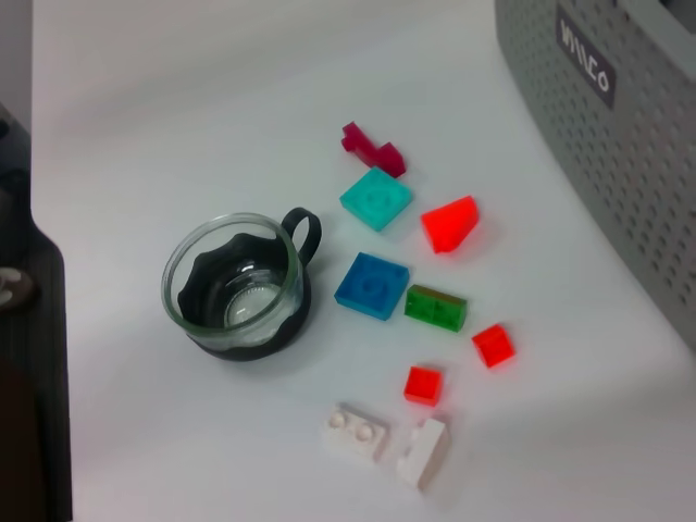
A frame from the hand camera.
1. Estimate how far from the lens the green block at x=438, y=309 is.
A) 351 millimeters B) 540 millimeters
A
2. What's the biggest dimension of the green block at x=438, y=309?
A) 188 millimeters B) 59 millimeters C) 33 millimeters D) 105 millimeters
C
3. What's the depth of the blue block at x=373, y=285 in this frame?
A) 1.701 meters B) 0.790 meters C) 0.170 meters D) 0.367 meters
D
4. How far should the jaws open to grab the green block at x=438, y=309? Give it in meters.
0.017 meters
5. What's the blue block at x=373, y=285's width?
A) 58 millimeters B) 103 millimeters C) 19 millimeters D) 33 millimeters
D
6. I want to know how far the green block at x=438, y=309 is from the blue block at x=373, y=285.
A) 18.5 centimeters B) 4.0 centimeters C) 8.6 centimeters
B
